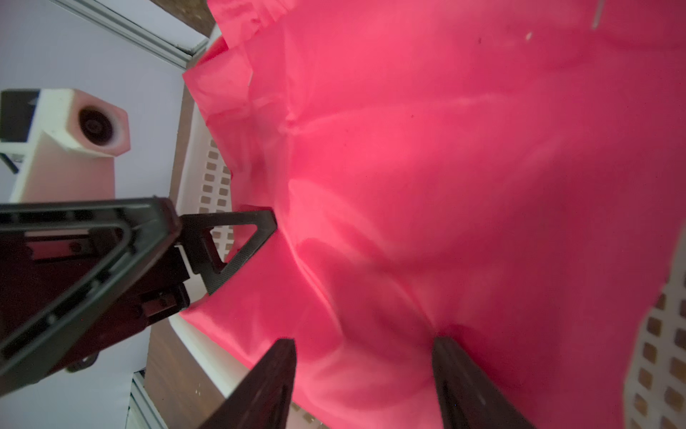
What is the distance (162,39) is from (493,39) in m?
0.803

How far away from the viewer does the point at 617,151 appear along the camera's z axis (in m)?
0.065

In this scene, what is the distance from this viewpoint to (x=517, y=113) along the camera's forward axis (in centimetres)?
7.7

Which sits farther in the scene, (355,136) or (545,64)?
(355,136)

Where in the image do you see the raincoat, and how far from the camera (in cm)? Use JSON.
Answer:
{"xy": [446, 167], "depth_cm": 8.9}

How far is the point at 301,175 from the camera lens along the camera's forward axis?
0.130m

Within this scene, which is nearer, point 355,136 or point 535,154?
point 535,154

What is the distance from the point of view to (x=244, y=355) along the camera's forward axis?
153 mm

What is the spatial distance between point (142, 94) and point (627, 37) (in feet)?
2.687

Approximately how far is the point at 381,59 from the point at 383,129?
0.088ft

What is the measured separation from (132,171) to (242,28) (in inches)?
24.06

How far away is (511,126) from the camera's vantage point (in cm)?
7.7

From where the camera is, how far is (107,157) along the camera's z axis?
15.9cm

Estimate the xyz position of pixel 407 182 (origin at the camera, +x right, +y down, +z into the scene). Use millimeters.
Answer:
(25, -13, 98)

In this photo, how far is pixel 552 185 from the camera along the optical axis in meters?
0.073

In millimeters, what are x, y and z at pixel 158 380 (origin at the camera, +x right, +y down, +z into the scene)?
(-374, 306, 475)

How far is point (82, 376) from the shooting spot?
0.517 meters

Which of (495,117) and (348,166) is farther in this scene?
(348,166)
